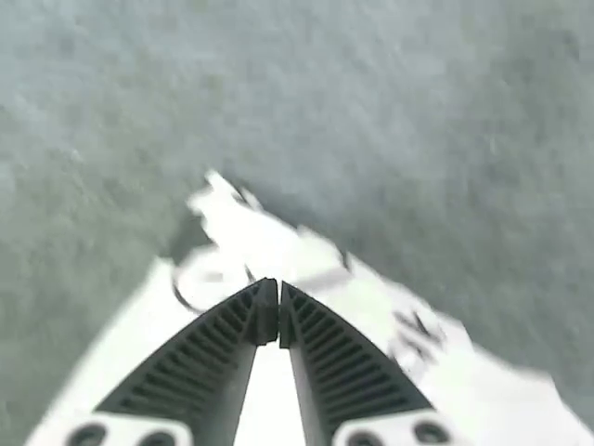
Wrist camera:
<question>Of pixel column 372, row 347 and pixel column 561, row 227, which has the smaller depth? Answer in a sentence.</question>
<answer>Of pixel column 561, row 227 and pixel column 372, row 347, the one nearer the lens is pixel column 372, row 347.</answer>
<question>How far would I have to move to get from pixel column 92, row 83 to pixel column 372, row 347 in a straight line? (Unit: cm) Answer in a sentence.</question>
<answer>The 3D distance between pixel column 92, row 83 and pixel column 372, row 347 comes to 14.8 cm.</answer>
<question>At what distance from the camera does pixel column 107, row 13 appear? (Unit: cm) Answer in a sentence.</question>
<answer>By my estimate, pixel column 107, row 13 is 16.8 cm from the camera.</answer>
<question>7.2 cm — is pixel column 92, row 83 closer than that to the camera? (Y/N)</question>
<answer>N</answer>
